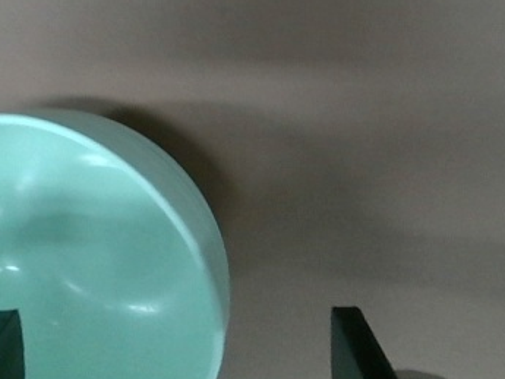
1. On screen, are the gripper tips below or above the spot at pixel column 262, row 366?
The gripper tips appear above the spot at pixel column 262, row 366 in the photo.
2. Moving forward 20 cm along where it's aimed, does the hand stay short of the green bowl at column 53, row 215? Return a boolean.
False
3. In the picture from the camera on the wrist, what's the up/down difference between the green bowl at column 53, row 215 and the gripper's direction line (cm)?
You need 0.6 cm up.
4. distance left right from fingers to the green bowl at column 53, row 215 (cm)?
Maybe 5.9 cm to the left.
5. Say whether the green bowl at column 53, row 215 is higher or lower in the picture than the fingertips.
In the picture, the green bowl at column 53, row 215 appears higher than the fingertips.
